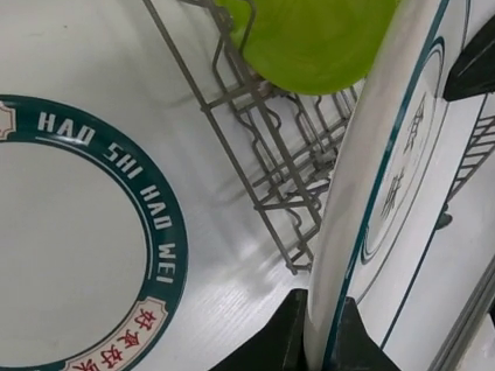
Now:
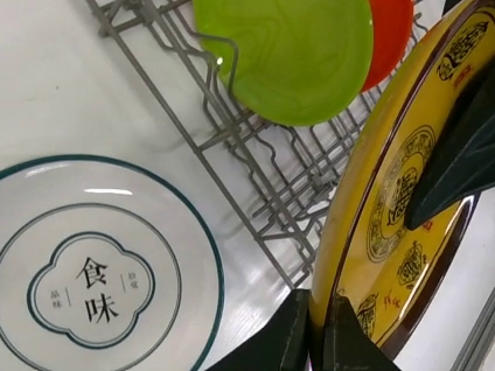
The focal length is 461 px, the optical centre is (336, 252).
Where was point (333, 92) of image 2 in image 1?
[350, 61]
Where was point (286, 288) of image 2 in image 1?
[281, 264]
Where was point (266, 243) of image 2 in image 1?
[267, 213]
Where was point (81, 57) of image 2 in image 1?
out of view
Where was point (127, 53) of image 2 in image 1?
out of view
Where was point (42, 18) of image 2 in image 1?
out of view
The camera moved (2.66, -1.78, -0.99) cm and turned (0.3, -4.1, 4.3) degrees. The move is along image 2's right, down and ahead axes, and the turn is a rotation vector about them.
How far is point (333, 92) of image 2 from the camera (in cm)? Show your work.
Same point in image 1: (350, 61)
Lens distortion: small
With the camera's turn undone = (350, 61) rotated by (-0.3, 4.1, -4.3) degrees = (369, 61)
Parallax in x = 369 - 333 = 36 px
Pixels from centre = 369 - 336 = 33 px
Depth = (focal length × move right - pixels from centre × move ahead) / parallax = (461 × 2.66 - 33 × (-0.99)) / 36 = (1226.26 - (-32.67)) / 36 = 1258.93 / 36 = 35.0 cm
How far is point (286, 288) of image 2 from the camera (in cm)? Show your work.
Same point in image 1: (281, 264)
Lens distortion: small
With the camera's turn undone = (281, 264) rotated by (-0.3, 4.1, -4.3) degrees = (315, 269)
Parallax in x = 315 - 286 = 29 px
Pixels from centre = 315 - 336 = -21 px
Depth = (focal length × move right - pixels from centre × move ahead) / parallax = (461 × 2.66 - (-21) × (-0.99)) / 29 = (1226.26 - 20.79) / 29 = 1205.47 / 29 = 41.6 cm
